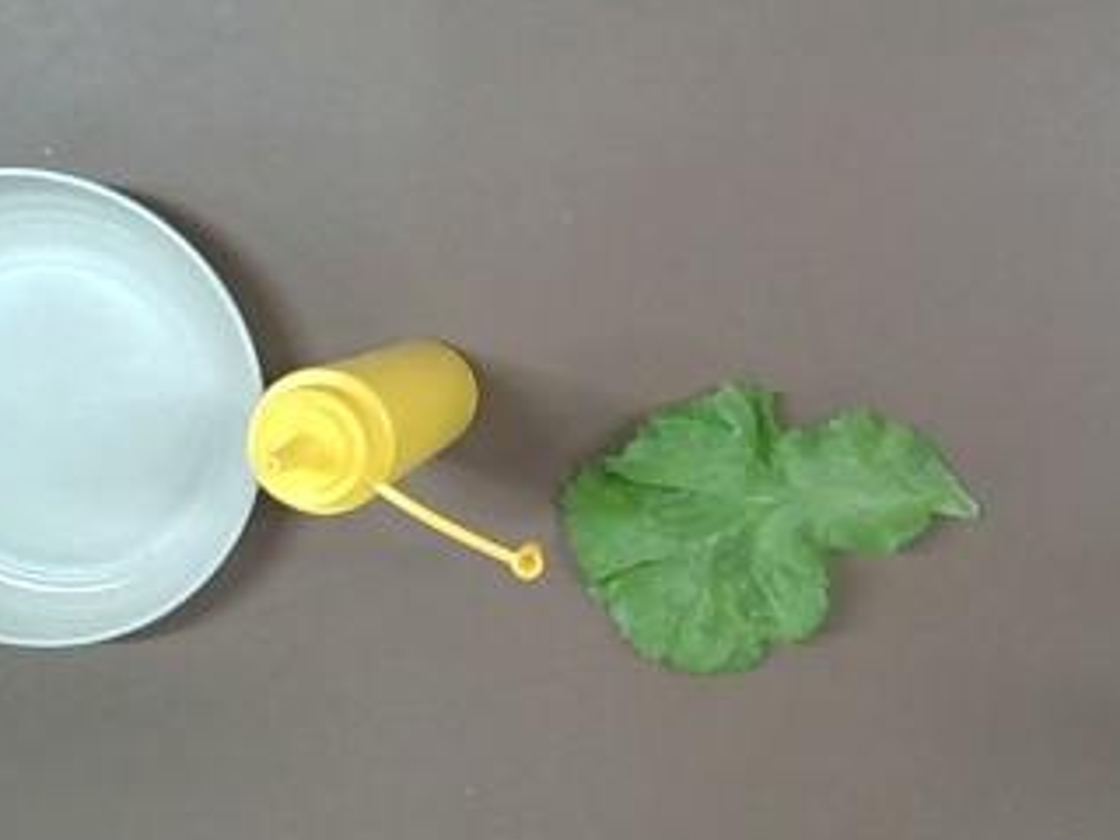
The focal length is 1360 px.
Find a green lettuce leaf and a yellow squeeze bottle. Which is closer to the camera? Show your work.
Green lettuce leaf: pixel (712, 530), depth ≈ 56.4 cm
Yellow squeeze bottle: pixel (337, 428), depth ≈ 42.0 cm
Compare the depths: 42.0 < 56.4
Answer: yellow squeeze bottle
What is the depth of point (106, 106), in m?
0.559
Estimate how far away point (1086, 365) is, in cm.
56.5
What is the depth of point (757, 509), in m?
0.561
